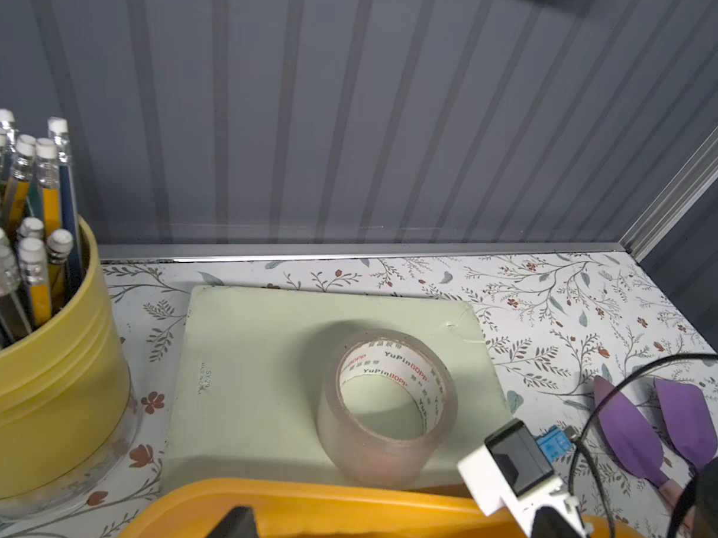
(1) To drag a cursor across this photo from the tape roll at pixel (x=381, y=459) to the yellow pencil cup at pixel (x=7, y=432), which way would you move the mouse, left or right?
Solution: left
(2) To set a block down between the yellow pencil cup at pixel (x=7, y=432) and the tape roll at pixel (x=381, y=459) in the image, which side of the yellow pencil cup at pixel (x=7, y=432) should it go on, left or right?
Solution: right
